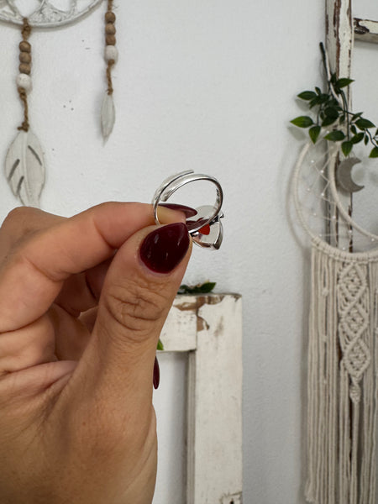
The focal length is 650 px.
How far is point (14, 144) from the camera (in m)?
0.727
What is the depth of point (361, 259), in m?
0.821
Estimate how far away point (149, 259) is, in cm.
44.5
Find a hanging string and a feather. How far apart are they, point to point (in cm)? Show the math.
Hanging string: pixel (24, 72), depth ≈ 72.3 cm
Feather: pixel (25, 168), depth ≈ 73.0 cm
Gap in the image plane ≈ 10.6 cm
Depth gap = 73.0 − 72.3 = 0.7 cm
Total distance = √(gap in the image plane² + depth gap²) = √(10.6² + 0.7²) = 10.6 cm
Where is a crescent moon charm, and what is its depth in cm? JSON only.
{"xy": [347, 175], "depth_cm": 82.2}
